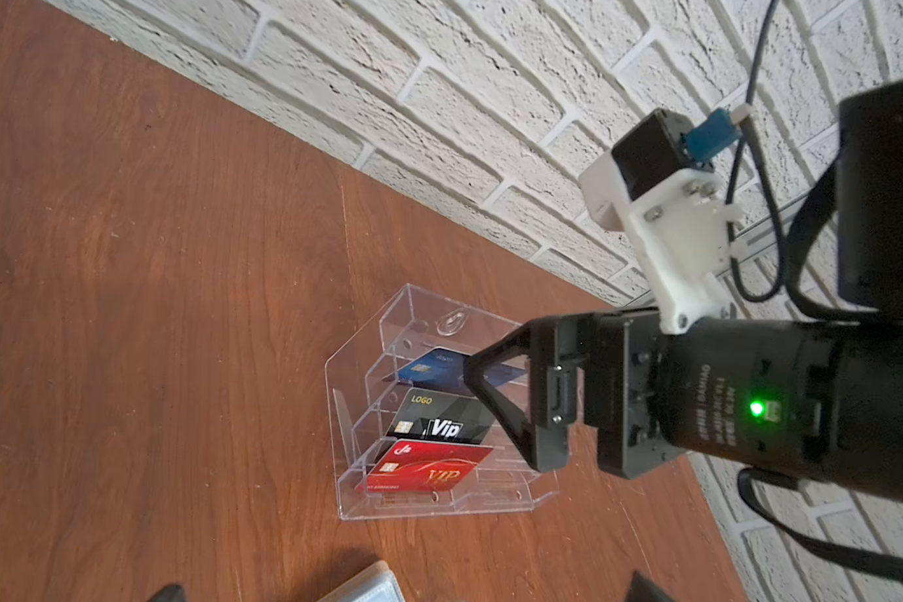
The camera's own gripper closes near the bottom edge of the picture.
From the end effector fingertips to the red VIP card at (421, 466) it is 196 mm.
From the end effector fingertips to the black VIP card at (434, 414) it is 181 mm.
From the end effector fingertips to the blue credit card at (434, 370) it is 181 mm.
